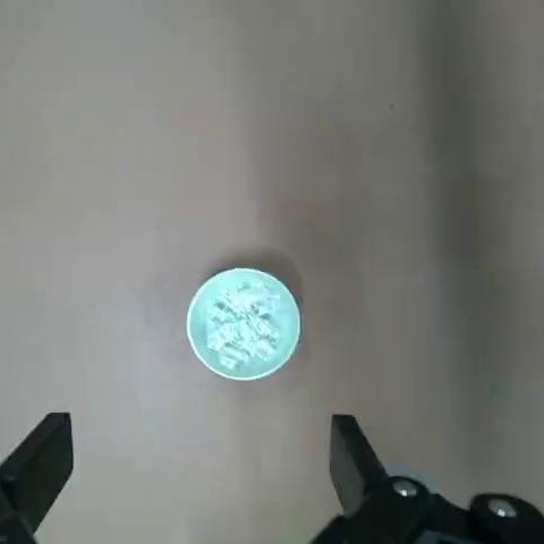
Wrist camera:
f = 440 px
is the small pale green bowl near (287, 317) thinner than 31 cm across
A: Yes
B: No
A
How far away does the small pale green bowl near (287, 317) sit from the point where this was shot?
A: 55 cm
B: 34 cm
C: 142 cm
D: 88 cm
A
